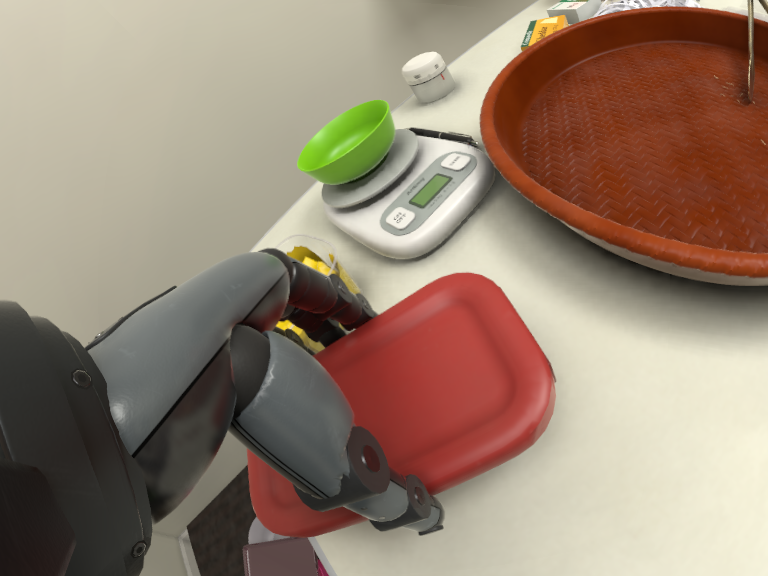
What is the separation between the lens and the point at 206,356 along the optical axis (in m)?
0.07

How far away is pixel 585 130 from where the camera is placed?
0.913 ft

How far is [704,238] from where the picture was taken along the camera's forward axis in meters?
0.17

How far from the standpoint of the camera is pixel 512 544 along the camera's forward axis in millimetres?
148

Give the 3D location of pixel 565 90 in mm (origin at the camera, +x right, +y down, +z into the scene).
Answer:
(201, -218, 327)

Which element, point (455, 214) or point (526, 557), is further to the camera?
point (455, 214)

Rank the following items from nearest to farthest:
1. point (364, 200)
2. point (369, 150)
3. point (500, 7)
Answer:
point (369, 150)
point (364, 200)
point (500, 7)

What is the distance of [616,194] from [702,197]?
0.226 feet

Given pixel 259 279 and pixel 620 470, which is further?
pixel 620 470

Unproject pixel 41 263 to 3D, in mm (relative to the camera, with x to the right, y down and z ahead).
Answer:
(-739, -53, 538)

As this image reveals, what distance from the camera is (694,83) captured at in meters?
0.23

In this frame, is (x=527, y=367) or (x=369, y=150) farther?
(x=369, y=150)

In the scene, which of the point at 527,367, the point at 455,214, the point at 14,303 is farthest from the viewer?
the point at 455,214

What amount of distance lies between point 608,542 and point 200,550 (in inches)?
53.44

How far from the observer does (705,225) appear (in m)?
0.17

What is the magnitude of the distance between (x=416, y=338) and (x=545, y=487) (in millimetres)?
107

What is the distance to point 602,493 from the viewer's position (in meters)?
0.14

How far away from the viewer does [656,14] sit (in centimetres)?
26.3

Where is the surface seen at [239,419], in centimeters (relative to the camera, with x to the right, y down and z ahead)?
(-3.4, 3.1, 7.8)

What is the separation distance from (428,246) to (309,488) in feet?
0.75

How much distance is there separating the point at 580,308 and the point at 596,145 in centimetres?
16.1

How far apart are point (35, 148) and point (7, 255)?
9.46 inches

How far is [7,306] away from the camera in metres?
0.04
